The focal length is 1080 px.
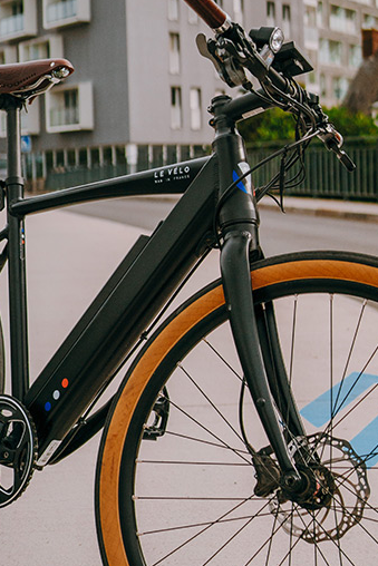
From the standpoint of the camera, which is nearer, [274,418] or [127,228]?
[274,418]

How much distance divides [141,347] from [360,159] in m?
20.6

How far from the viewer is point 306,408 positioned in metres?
3.18

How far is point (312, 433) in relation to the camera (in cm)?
216

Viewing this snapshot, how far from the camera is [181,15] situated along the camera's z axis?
54.3m

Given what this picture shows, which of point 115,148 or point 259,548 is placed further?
point 115,148

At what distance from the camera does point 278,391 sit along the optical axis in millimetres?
2145

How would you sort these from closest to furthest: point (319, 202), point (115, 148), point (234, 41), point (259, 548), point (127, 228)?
point (234, 41)
point (259, 548)
point (127, 228)
point (319, 202)
point (115, 148)

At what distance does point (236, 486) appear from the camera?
3474 mm

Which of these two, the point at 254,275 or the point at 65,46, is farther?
the point at 65,46

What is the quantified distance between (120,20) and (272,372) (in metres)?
52.1

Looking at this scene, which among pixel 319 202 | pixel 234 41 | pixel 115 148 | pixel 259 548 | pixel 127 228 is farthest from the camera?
pixel 115 148

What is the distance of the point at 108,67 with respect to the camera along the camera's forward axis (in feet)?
176

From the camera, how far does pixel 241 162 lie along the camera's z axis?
7.28 ft

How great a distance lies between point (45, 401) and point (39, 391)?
3cm

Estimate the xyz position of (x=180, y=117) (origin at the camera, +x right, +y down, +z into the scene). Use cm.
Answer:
(-46, -848, 5478)

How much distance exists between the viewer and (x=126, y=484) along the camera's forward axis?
220 cm

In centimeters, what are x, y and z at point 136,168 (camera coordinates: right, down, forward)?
(-209, -456, 4283)

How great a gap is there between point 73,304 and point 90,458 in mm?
3256

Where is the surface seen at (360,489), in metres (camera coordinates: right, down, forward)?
(0.33, 0.39, 2.11)

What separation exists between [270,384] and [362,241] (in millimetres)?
11534

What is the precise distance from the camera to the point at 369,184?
2240 cm

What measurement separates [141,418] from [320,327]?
0.70 m
